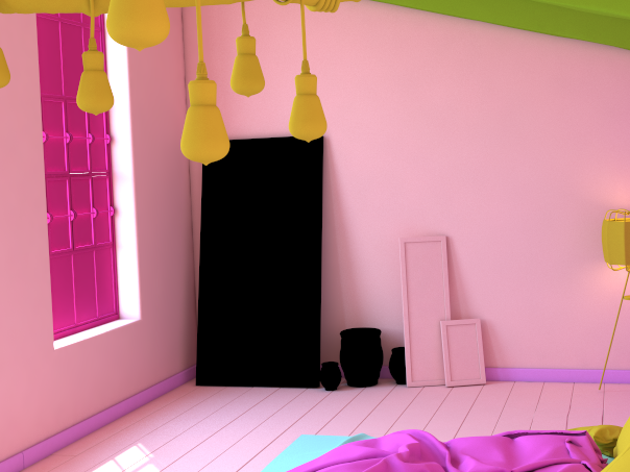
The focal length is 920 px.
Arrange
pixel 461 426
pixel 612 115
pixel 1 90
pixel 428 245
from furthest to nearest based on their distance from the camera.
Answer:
pixel 428 245 → pixel 612 115 → pixel 461 426 → pixel 1 90

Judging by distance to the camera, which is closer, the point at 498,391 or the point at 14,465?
the point at 14,465

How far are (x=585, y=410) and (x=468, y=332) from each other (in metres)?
1.33

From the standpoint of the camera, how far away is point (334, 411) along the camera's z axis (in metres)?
7.31

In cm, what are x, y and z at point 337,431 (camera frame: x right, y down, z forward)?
(17, 142, 674)

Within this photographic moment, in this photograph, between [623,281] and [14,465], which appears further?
[623,281]

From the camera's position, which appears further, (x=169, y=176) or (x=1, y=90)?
(x=169, y=176)

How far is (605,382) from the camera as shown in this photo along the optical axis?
25.3ft

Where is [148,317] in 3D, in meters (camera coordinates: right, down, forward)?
(-1.40, 0.69, 7.97)

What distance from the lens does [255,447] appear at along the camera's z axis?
6.47 metres

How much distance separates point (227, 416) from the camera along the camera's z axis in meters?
7.33

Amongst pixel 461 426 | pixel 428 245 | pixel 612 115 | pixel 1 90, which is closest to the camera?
pixel 1 90

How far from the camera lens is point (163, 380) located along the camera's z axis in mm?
8199

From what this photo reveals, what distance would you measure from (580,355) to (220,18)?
4.41 metres

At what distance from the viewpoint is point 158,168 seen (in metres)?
8.16

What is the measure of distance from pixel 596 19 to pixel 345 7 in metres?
2.18

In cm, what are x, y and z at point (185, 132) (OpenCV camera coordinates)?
(-27, -21, 193)

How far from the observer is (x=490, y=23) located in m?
7.75

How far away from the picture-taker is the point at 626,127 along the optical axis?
7.49 metres

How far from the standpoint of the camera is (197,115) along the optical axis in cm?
192

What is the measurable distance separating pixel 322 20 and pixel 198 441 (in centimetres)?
382

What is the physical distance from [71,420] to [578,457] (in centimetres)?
379

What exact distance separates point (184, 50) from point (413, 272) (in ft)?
9.81
